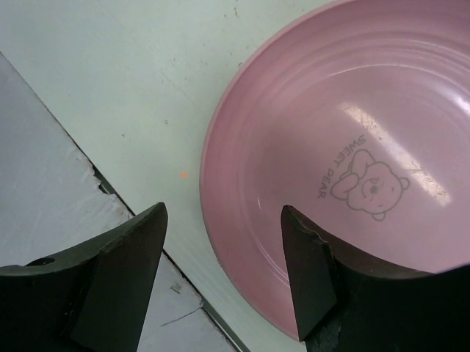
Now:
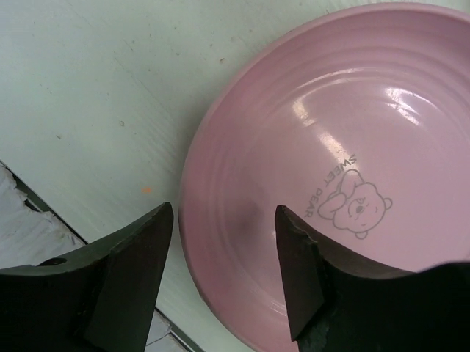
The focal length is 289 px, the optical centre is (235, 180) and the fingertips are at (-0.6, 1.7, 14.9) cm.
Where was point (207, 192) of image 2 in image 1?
[228, 174]
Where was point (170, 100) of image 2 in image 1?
[201, 100]
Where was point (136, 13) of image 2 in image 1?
[176, 38]
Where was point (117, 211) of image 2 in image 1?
[161, 193]
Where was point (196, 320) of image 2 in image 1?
[223, 297]
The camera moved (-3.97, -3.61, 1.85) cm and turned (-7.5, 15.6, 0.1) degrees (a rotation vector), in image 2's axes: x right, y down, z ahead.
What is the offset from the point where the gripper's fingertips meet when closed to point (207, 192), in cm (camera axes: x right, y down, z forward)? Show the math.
In image 1: (228, 174)
Lens distortion: small
Without the rotation = (228, 174) rotated by (7.5, -15.6, -0.1) degrees = (146, 135)
Shift in x = 146 − 207 = -61 px
Pixels from centre = 146 − 235 = -89 px
Depth = (focal length × move right − pixels from centre × move ahead) / shift = (289 × (-3.97) − (-89) × 1.85) / (-61) = (-1147.33 − (-164.65)) / (-61) = -982.68 / (-61) = 16.1 cm
Right of the camera = (x − centre x) × depth / focal length = (207 − 235) × 16.1 / 289 = -1.6 cm
Down from the camera = (y − centre y) × depth / focal length = (192 − 180) × 16.1 / 289 = 0.7 cm
Offset = (right, down, depth) − fingertips = (-1.6, 0.7, 16.1) − (-0.6, 1.7, 14.9) = (-1.0, -1.0, 1.2) cm
Is that point where the fingertips would close? maybe
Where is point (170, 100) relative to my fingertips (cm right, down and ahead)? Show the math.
In image 1: (201, 100)
Lens distortion: small
Without the rotation = (201, 100) rotated by (7.5, -15.6, -0.1) degrees = (112, 49)
Shift in x = 112 − 170 = -58 px
Pixels from centre = 112 − 235 = -123 px
Depth = (focal length × move right − pixels from centre × move ahead) / shift = (289 × (-3.97) − (-123) × 1.85) / (-58) = (-1147.33 − (-227.55)) / (-58) = -919.78 / (-58) = 15.9 cm
Right of the camera = (x − centre x) × depth / focal length = (170 − 235) × 15.9 / 289 = -3.6 cm
Down from the camera = (y − centre y) × depth / focal length = (100 − 180) × 15.9 / 289 = -4.4 cm
Offset = (right, down, depth) − fingertips = (-3.6, -4.4, 15.9) − (-0.6, 1.7, 14.9) = (-3.0, -6.1, 1.0) cm
Is that point where the fingertips would close? no
